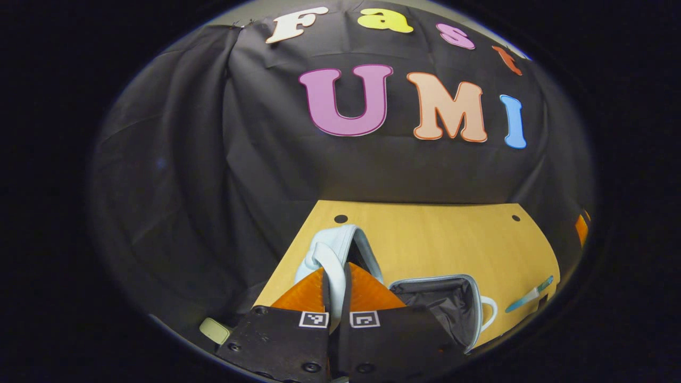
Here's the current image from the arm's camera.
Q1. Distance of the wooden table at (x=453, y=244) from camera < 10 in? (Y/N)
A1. N

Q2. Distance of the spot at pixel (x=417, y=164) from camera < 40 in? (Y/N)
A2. Y

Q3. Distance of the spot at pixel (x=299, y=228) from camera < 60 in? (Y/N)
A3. Y

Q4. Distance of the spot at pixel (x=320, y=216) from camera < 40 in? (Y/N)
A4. Y

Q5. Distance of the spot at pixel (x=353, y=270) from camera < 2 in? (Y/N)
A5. N

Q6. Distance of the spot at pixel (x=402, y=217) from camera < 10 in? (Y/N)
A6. N

